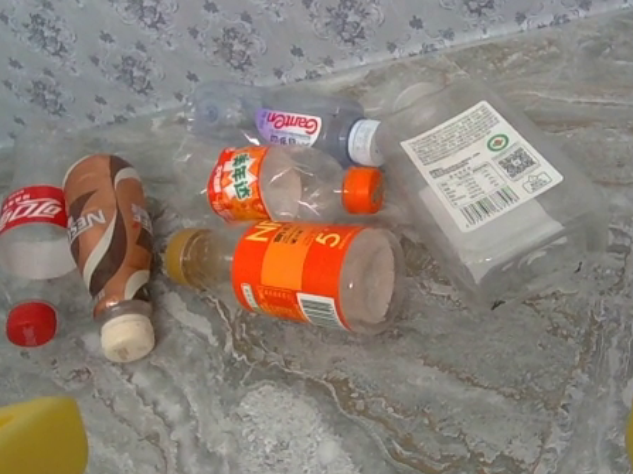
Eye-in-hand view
In the direction the gripper is pointing, how far off is the red cap seen at (31, 323)? Roughly 23.2cm.
What is the projected distance from the fingertips to the white label seen at (479, 166) along the approach direction? 22.5cm ahead.
